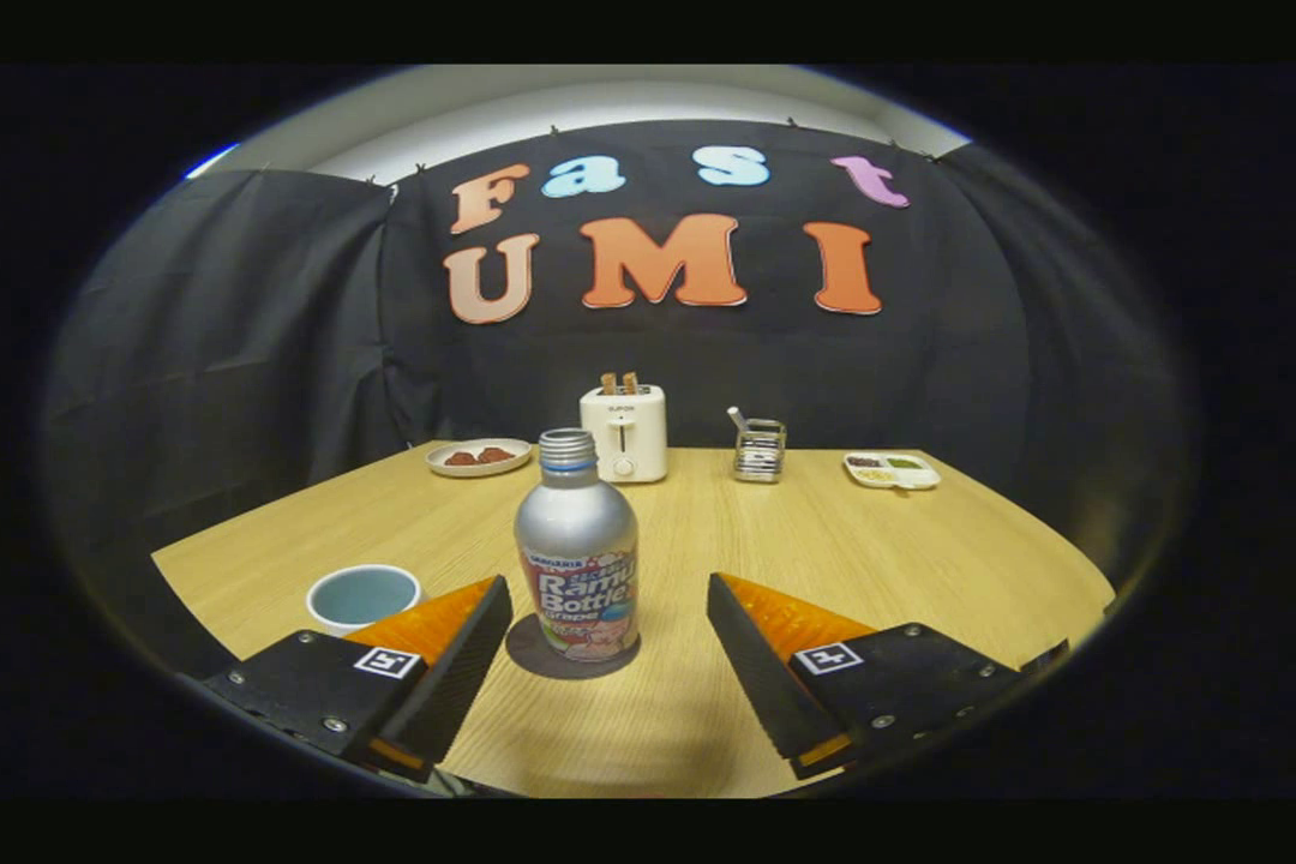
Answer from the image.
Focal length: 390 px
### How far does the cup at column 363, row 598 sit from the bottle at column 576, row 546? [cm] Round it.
16 centimeters

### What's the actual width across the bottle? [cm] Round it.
7 centimeters

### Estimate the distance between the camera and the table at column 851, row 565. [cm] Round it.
32 centimeters

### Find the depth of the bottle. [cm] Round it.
20 centimeters

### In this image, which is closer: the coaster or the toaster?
The coaster

